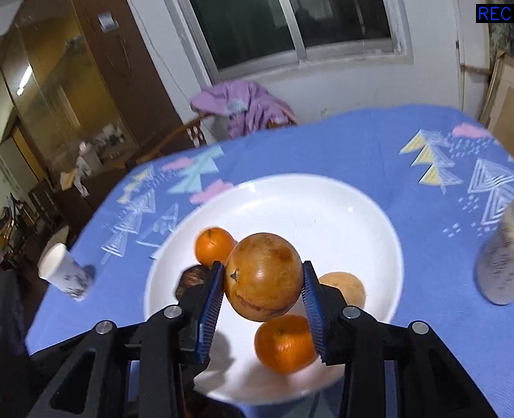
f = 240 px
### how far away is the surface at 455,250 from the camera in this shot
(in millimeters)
178

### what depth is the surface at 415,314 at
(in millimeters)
157

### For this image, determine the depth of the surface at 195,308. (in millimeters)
81

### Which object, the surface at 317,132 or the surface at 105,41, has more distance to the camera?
surface at 105,41

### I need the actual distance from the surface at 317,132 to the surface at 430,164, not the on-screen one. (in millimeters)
215

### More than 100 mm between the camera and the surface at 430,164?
yes

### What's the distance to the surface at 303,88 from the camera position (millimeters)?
1105

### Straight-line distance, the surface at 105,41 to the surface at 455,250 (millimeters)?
1405

